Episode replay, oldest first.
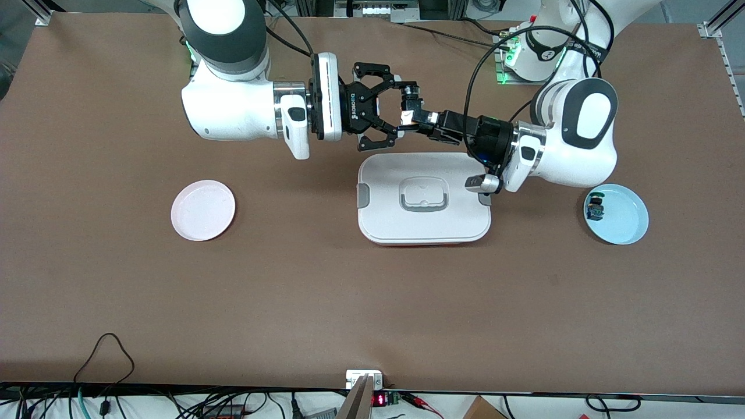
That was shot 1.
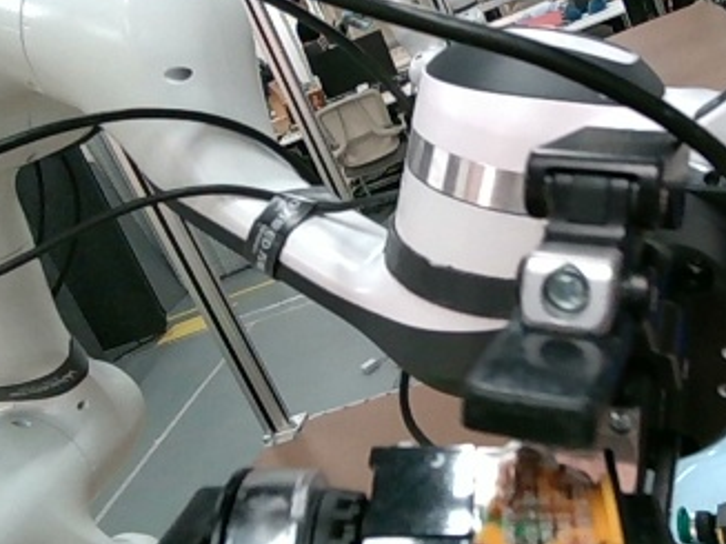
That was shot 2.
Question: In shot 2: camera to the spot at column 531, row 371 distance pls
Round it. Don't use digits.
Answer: fourteen centimetres

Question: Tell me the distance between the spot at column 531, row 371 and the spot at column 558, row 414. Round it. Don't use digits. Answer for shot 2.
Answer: one centimetre

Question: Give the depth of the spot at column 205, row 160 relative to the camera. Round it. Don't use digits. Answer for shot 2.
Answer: forty centimetres

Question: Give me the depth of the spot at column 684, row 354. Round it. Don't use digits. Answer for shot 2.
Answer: twenty-one centimetres

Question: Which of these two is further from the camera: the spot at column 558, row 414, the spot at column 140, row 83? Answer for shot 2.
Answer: the spot at column 140, row 83

